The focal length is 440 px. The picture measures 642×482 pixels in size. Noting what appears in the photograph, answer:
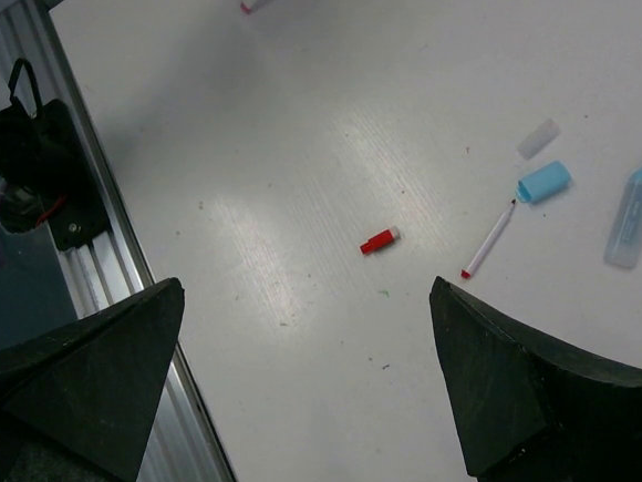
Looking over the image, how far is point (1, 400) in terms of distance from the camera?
0.219 feet

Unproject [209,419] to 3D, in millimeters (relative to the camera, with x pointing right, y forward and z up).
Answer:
(-115, 448, -184)

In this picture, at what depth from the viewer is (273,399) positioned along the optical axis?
431mm

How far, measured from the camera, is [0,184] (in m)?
0.557

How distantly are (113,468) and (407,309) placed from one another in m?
0.341

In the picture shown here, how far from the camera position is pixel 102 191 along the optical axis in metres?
0.517

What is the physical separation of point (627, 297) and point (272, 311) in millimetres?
324

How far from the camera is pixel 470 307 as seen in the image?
0.113 meters

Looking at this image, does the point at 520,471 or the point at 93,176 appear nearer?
the point at 520,471

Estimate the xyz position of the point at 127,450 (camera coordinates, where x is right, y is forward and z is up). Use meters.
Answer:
(-0.049, 0.110, -0.053)

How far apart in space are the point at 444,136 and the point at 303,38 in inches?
8.02

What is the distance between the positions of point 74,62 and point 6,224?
23.3 centimetres

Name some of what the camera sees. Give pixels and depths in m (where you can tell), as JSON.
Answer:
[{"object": "red cap", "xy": [378, 242], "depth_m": 0.424}, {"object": "light blue cap", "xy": [542, 182], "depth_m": 0.395}, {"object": "thin white pen", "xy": [488, 239], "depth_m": 0.408}, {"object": "clear-blue pen", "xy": [631, 212]}]

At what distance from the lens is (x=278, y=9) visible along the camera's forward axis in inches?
20.31

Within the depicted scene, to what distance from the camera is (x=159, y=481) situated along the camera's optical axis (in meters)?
0.440

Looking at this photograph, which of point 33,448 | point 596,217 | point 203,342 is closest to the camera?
point 33,448

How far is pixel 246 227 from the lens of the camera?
47.3cm

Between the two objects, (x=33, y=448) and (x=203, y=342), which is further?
(x=203, y=342)
